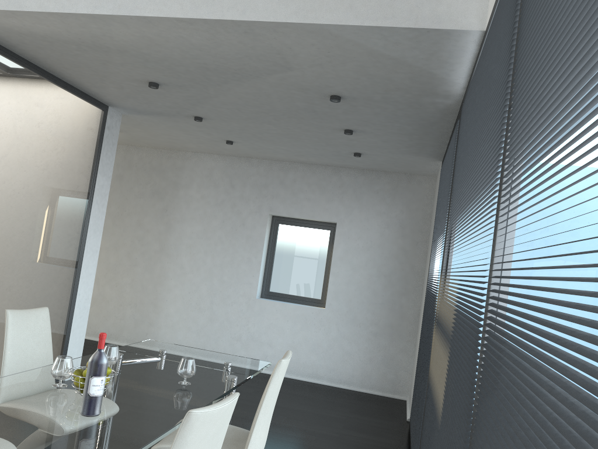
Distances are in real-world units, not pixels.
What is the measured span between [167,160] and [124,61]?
341cm

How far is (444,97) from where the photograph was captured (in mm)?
3531

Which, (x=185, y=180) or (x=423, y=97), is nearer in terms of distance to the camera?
(x=423, y=97)

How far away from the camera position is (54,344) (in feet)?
15.6

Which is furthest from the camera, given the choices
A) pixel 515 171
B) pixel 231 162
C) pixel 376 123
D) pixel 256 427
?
pixel 231 162

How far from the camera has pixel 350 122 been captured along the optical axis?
447cm

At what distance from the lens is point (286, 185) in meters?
6.70

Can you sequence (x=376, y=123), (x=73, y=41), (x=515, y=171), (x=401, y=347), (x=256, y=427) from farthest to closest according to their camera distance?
(x=401, y=347)
(x=376, y=123)
(x=73, y=41)
(x=256, y=427)
(x=515, y=171)

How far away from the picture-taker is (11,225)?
407cm

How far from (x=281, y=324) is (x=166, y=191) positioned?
2.37 m

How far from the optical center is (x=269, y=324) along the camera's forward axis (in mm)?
6575

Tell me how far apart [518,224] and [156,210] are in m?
6.34

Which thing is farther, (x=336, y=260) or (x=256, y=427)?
(x=336, y=260)

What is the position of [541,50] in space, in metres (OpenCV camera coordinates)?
(0.53, -0.38, 1.13)

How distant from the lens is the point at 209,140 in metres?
6.04

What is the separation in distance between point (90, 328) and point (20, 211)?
11.0 feet

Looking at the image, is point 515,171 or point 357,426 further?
point 357,426

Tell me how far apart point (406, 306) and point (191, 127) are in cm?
327

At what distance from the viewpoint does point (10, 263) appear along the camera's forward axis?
4105mm

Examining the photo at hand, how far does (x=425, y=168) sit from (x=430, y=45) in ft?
10.6

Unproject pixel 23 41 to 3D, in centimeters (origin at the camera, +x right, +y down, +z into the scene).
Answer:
(-192, -127, 361)

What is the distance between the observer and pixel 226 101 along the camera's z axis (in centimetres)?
436

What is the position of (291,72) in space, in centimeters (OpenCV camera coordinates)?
(-5, -102, 347)
